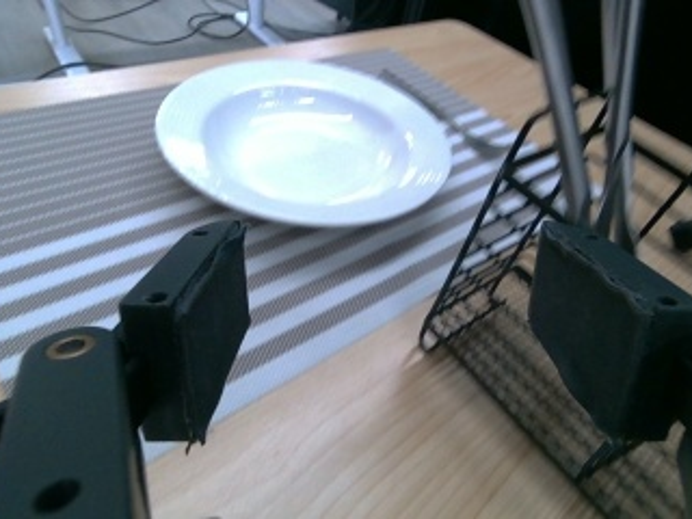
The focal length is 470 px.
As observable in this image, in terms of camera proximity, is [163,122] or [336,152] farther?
[336,152]

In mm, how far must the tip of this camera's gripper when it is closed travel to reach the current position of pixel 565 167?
97

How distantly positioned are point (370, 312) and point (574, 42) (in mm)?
1250

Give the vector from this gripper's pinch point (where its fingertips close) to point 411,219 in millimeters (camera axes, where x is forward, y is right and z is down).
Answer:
(234, 40, -25)

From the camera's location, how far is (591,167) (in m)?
0.434

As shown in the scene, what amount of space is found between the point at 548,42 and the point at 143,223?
248mm

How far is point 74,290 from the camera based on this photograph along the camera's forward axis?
259 millimetres

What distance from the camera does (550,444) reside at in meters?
0.234

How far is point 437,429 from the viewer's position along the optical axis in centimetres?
23.3

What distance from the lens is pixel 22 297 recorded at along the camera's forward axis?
251 millimetres

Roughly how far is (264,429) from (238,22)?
2.233 m

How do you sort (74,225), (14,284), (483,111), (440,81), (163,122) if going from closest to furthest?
1. (14,284)
2. (74,225)
3. (163,122)
4. (483,111)
5. (440,81)

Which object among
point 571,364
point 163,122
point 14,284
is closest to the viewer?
point 571,364

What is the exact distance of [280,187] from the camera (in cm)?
33.5

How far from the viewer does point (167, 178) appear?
0.333 m

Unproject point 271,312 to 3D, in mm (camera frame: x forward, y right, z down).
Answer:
(267, -42, 30)

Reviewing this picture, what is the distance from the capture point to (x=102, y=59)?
170.8 centimetres

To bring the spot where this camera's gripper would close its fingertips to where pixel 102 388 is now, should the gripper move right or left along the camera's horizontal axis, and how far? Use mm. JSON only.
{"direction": "left", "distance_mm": 40}

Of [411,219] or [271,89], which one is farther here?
[271,89]

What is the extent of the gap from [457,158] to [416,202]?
5.06 inches

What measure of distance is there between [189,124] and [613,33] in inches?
10.31

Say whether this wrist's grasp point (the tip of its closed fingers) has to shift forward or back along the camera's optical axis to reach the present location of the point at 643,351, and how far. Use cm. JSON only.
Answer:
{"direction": "back", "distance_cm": 3.8}

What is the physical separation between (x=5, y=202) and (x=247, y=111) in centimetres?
17.7

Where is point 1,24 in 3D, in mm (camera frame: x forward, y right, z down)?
(1750, -1262, -860)

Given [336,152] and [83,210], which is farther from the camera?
[336,152]

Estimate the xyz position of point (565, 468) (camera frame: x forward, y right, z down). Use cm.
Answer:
(22.0, 10.5, 10.0)

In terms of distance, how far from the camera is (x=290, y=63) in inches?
16.11
